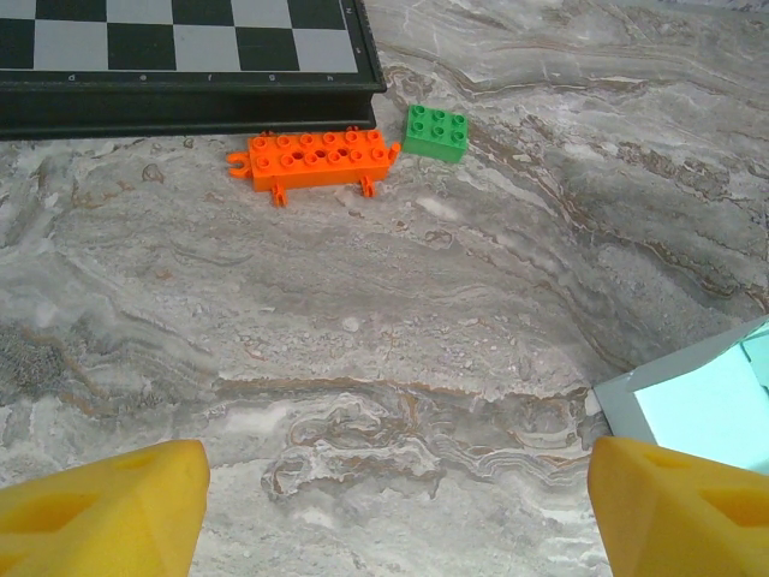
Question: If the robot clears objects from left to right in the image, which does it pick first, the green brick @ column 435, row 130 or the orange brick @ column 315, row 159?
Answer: the orange brick

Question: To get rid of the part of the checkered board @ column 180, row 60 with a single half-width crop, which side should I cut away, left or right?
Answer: left

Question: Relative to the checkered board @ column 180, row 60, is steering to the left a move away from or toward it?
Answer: toward

